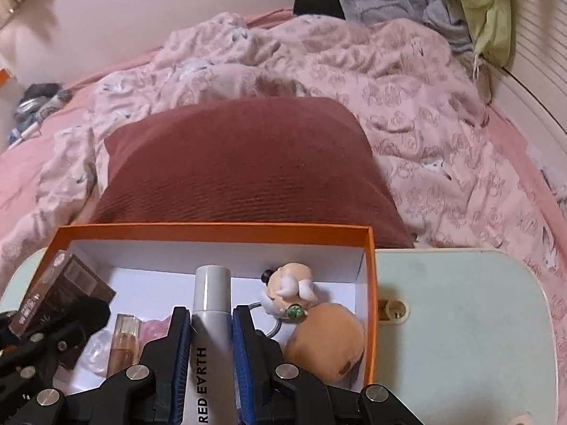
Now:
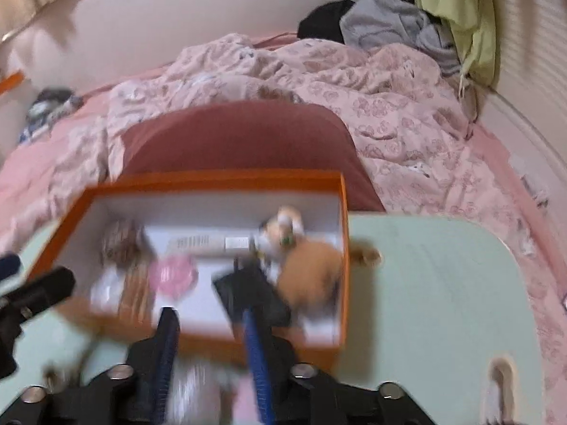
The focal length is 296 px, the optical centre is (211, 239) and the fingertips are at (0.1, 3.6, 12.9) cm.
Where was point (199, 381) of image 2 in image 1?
out of view
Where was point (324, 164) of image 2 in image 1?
[339, 187]
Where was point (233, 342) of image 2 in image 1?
out of view
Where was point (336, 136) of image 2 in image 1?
[351, 143]
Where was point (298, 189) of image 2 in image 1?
[309, 238]
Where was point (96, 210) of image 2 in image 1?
[71, 252]
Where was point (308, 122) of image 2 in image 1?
[317, 128]
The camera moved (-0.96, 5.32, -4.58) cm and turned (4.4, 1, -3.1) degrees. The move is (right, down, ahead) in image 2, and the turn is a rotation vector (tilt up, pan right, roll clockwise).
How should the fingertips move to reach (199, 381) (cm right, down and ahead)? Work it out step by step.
Same point in image 1: out of view, so can't triangulate
Depth ≈ 16.0 cm
Right of the camera ≈ -0.7 cm
Down from the camera ≈ 8.4 cm
From the fingertips = (right, down, depth) - fingertips = (-0.7, 8.4, 16.0) - (0.1, 3.6, 12.9) = (-0.8, 4.8, 3.1) cm
Between the fingers? no
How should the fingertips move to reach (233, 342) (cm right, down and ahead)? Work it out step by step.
Same point in image 1: out of view, so can't triangulate
Depth ≈ 15.1 cm
Right of the camera ≈ 1.2 cm
Down from the camera ≈ 5.5 cm
From the fingertips = (right, down, depth) - fingertips = (1.2, 5.5, 15.1) - (0.1, 3.6, 12.9) = (1.1, 1.9, 2.2) cm
Between the fingers? no
